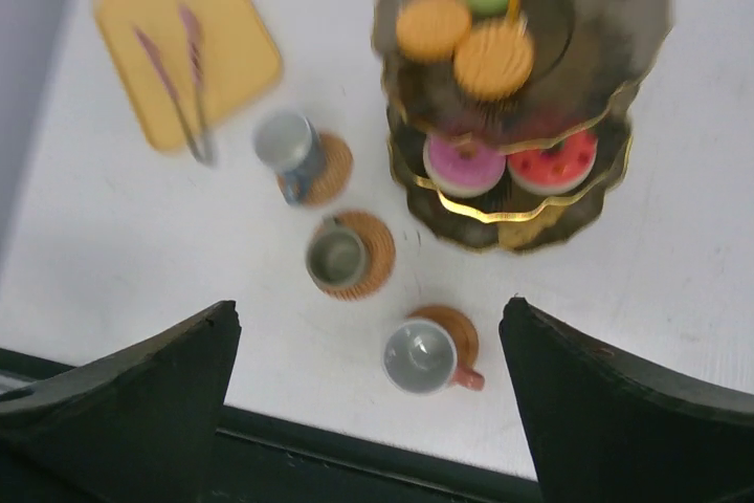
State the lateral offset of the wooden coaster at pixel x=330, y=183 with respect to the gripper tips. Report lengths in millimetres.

left: 51

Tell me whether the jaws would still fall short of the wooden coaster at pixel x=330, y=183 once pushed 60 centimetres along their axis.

no

